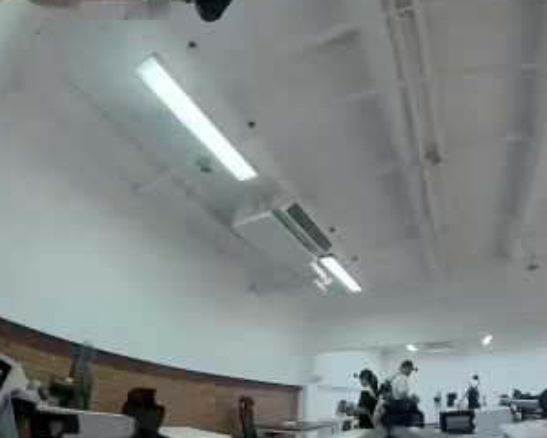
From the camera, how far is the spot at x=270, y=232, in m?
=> About 2.955 m.
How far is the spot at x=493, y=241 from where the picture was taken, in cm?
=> Maybe 341.9 cm.
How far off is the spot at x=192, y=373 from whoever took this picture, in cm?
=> About 320.6 cm from the camera.
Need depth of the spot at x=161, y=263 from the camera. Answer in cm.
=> The spot at x=161, y=263 sits about 338.1 cm away.
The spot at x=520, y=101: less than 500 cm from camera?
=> Yes
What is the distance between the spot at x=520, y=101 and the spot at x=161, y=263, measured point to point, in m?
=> They're about 4.137 m apart.
